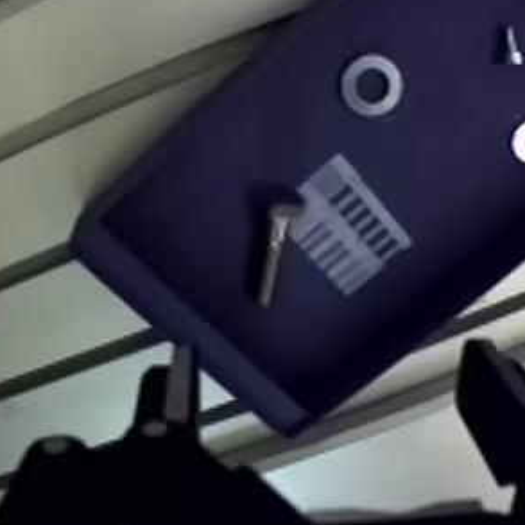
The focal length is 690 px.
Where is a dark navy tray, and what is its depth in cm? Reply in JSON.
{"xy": [463, 201], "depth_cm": 26.4}
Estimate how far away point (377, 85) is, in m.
0.242
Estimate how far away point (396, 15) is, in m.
0.231
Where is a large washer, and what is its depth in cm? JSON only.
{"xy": [370, 83], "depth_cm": 24.1}
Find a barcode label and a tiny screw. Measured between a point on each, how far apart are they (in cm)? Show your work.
Barcode label: at (357, 237), depth ≈ 27.0 cm
Tiny screw: at (511, 43), depth ≈ 23.0 cm
Offset in the image plane ≈ 9.0 cm
Depth offset = 27.0 - 23.0 = 4.0 cm
Distance = sqrt(offset in the image plane^2 + depth offset^2) = sqrt(9.0^2 + 4.0^2) = 9.8 cm
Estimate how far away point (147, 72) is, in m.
0.249
